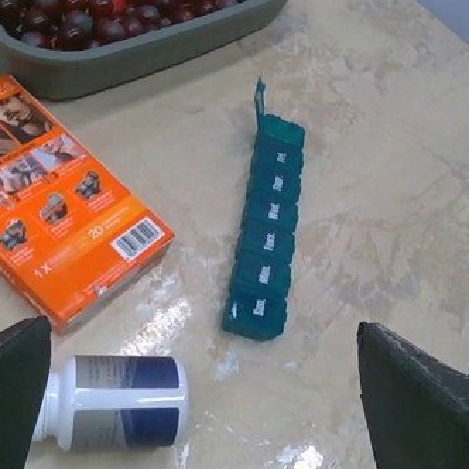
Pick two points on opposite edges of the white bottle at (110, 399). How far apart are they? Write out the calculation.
Real size ≈ 4.9 cm
Edges: (110, 355), (110, 448)
Size in pixels = 448 − 355 = 93 px
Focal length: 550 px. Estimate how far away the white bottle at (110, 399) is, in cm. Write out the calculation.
Depth = focal length × real size ÷ size in pixels = 550 × 4.9 ÷ 93 = 29.0 cm
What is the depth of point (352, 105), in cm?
55.7
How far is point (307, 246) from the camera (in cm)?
44.4
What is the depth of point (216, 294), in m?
0.395
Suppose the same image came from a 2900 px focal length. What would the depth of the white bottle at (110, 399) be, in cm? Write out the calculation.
Depth = focal length × real size ÷ size in pixels = 2900 × 4.9 ÷ 93 = 152.8 cm
